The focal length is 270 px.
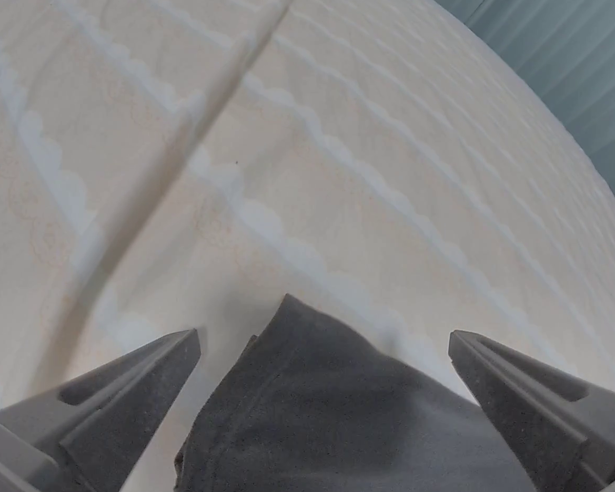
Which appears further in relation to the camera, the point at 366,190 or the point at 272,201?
the point at 366,190

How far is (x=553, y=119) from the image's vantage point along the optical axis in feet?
2.103

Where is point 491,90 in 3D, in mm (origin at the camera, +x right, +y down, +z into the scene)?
(364, -296, 410)

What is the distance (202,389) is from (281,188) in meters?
0.105

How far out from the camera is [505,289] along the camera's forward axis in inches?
7.64

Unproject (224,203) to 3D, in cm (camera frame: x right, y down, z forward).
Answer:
(-4.2, -2.1, 13.3)

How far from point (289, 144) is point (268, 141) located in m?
0.014

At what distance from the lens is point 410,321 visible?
149mm

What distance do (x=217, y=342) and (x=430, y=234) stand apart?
0.494ft

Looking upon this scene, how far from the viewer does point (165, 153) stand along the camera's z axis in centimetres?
12.9

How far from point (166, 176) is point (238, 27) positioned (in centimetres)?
17.6

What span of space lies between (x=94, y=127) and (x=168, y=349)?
4.89 inches

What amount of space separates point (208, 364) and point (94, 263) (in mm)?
63

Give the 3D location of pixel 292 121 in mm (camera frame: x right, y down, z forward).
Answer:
(-11, -83, 171)

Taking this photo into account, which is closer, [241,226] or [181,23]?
[241,226]

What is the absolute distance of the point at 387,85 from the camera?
24.0cm

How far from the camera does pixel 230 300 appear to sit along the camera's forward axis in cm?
11.9

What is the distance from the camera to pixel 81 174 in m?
0.108

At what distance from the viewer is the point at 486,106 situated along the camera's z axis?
1.135 feet

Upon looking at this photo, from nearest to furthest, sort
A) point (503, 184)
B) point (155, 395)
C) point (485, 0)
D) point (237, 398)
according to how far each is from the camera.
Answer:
1. point (155, 395)
2. point (237, 398)
3. point (503, 184)
4. point (485, 0)

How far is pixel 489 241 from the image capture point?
20.8 centimetres

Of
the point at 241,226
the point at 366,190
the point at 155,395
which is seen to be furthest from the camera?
the point at 366,190

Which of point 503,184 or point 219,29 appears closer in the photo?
point 219,29
